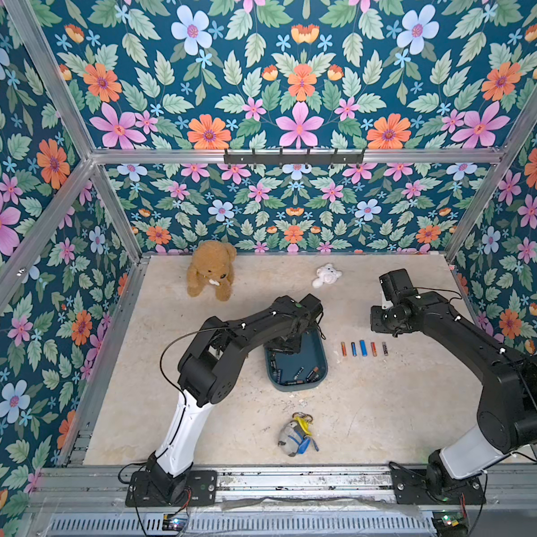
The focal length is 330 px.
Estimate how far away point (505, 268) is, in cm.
98.2
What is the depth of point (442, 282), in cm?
114.9
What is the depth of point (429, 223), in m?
1.166
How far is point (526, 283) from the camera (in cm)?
90.2
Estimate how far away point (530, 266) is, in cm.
88.8
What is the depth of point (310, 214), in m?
1.135
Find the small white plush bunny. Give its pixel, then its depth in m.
(326, 274), 1.127 m
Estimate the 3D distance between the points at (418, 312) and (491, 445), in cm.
24.0
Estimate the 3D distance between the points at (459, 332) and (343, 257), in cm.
70.1
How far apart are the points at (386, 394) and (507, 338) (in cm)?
41.5
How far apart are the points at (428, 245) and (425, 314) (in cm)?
71.9
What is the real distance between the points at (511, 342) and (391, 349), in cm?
34.2
